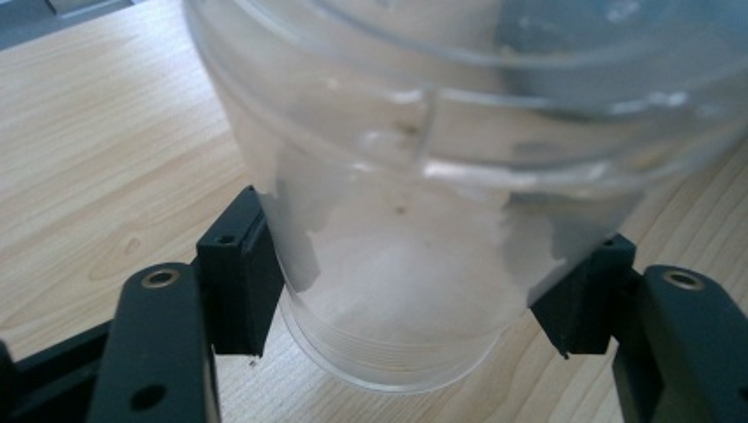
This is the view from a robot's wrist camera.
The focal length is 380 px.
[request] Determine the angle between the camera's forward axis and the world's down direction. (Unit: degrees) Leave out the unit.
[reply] 31
